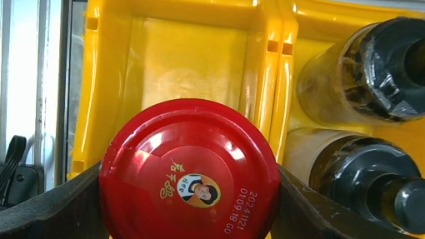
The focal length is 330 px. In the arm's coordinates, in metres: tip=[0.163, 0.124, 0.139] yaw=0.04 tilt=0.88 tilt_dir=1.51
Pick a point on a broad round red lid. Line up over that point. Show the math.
Broad round red lid: at (188, 187)
Going straight down, the gripper lands at: (195, 168)
Error right in the picture ≈ -0.004 m
Error up in the picture ≈ -0.001 m
Picture right, in the arm's axes = (cos(yaw), sin(yaw)) = (cos(0.04), sin(0.04)) = (0.999, 0.040)
Picture up, in the arm's axes = (-sin(yaw), cos(yaw)) = (-0.040, 0.999)
Move = error right × picture right + error up × picture up = -0.004 × (0.999, 0.040) + (-0.001) × (-0.040, 0.999) = (-0.004, -0.001) m
Target = tip + move = (0.163, 0.124) + (-0.004, -0.001) = (0.159, 0.123) m
Distance to move = √((-0.004)² + (-0.001)²) = 0.004 m
Lined up to begin with (within 0.02 m)? 0.004 < 0.02, so yes
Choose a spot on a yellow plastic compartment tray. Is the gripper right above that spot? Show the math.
Yellow plastic compartment tray: at (193, 52)
Going straight down, the gripper lands at: (195, 168)
Error right in the picture ≈ 0.007 m
Error up in the picture ≈ 0.082 m
Picture right, in the arm's axes = (cos(yaw), sin(yaw)) = (cos(0.04), sin(0.04)) = (0.999, 0.040)
Picture up, in the arm's axes = (-sin(yaw), cos(yaw)) = (-0.040, 0.999)
Move = error right × picture right + error up × picture up = 0.007 × (0.999, 0.040) + 0.082 × (-0.040, 0.999) = (0.004, 0.082) m
Target = tip + move = (0.163, 0.124) + (0.004, 0.082) = (0.167, 0.206) m
Distance to move = √(0.004² + 0.082²) = 0.082 m
Lined up (within 0.02 m)? 0.082 ≥ 0.02, so no
